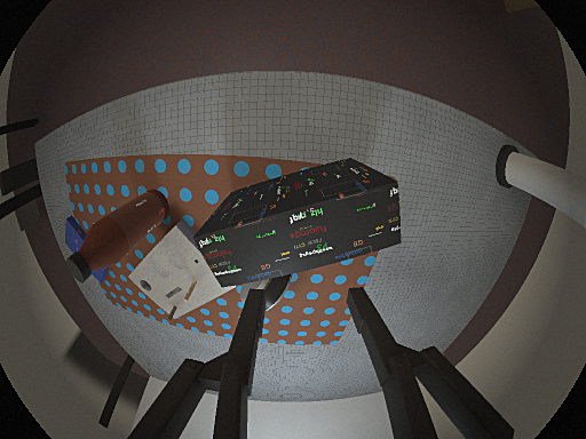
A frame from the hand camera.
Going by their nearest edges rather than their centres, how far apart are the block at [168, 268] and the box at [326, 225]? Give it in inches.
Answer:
3
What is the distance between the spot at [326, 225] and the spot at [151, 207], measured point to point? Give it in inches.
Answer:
9
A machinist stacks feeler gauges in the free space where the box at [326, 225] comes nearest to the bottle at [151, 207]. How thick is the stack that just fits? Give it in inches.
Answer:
4
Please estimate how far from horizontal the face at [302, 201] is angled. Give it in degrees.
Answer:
89
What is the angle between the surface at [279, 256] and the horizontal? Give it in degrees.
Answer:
0
